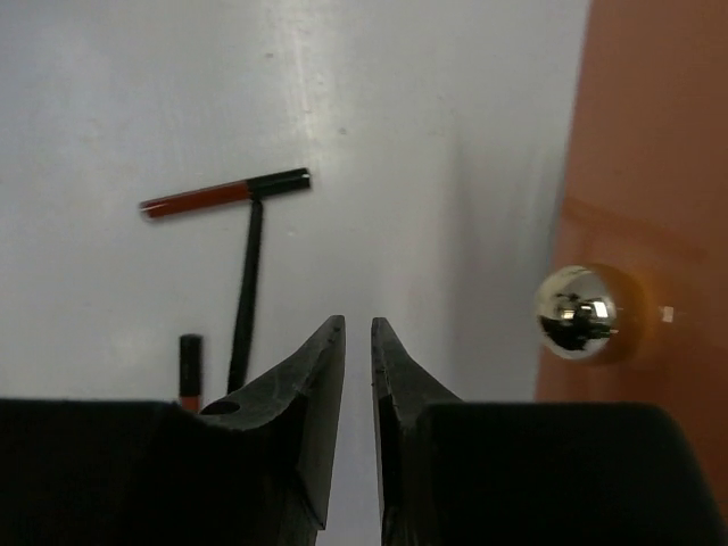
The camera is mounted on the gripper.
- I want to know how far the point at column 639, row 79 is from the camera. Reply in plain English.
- Seen from the camera, the point at column 639, row 79 lies at a depth of 9.8 centimetres.
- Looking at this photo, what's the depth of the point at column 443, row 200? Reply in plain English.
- In camera coordinates, the point at column 443, row 200 has a depth of 29.6 centimetres.
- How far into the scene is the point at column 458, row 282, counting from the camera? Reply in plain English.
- The distance between the camera and the point at column 458, row 282 comes out to 30.4 centimetres.
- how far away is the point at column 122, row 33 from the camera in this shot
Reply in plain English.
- In this image, the depth of the point at column 122, row 33 is roughly 26.1 centimetres.
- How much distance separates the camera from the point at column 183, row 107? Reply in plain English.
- By my estimate, the point at column 183, row 107 is 27.1 centimetres from the camera.
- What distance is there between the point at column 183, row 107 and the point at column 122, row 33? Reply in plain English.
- The segment joining the point at column 183, row 107 and the point at column 122, row 33 has a length of 5.3 centimetres.
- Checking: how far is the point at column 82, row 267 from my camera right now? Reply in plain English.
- The distance between the lens and the point at column 82, row 267 is 27.5 centimetres.
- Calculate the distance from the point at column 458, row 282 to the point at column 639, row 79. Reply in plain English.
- The distance separating the point at column 458, row 282 and the point at column 639, row 79 is roughly 21.2 centimetres.
